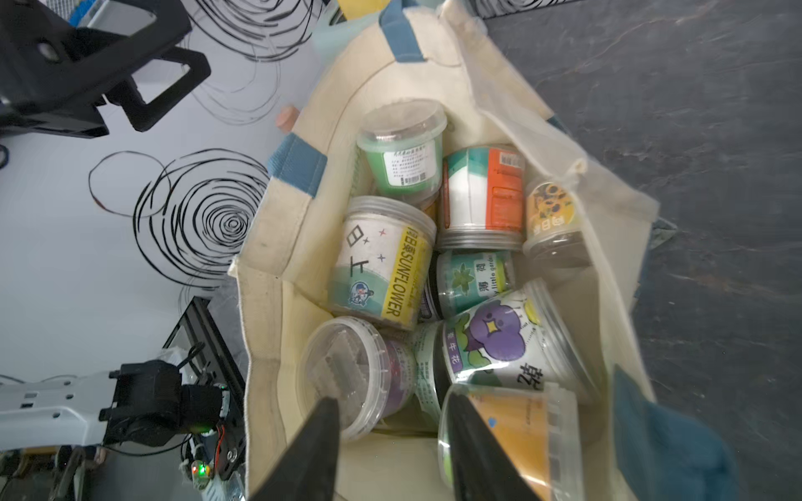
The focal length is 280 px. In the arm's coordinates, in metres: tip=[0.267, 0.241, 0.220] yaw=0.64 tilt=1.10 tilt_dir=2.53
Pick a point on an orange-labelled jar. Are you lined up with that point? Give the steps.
Orange-labelled jar: pixel (517, 429)
Spot straight below the gripper: (516, 424)
Offset right in the picture ≈ 0.024 m
Offset up in the picture ≈ -0.004 m
Picture right, in the arm's axes = (cos(yaw), sin(yaw)) = (cos(0.64), sin(0.64)) = (0.802, 0.597)
Picture up, in the arm's axes = (-sin(yaw), cos(yaw)) = (-0.597, 0.802)
Move = offset right * picture right + offset up * picture up = 0.024 * (0.802, 0.597) + (-0.004) * (-0.597, 0.802) = (0.022, 0.011) m
Goal = tip + move = (0.267, 0.241) + (0.022, 0.011) = (0.289, 0.252) m
Distance to move = sqrt(0.022^2 + 0.011^2) = 0.025 m
Lined up (within 0.02 m)? 0.025 >= 0.02, so no
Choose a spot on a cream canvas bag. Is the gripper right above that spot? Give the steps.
Cream canvas bag: pixel (277, 303)
Spot straight below the gripper: (516, 424)
Offset right in the picture ≈ -0.100 m
Offset up in the picture ≈ 0.060 m
Picture right, in the arm's axes = (cos(yaw), sin(yaw)) = (cos(0.64), sin(0.64)) = (0.802, 0.597)
Picture up, in the arm's axes = (-sin(yaw), cos(yaw)) = (-0.597, 0.802)
Move = offset right * picture right + offset up * picture up = -0.100 * (0.802, 0.597) + 0.060 * (-0.597, 0.802) = (-0.116, -0.012) m
Goal = tip + move = (0.267, 0.241) + (-0.116, -0.012) = (0.151, 0.229) m
Distance to move = sqrt((-0.116)^2 + (-0.012)^2) = 0.117 m
Lined up (within 0.02 m)? 0.117 >= 0.02, so no
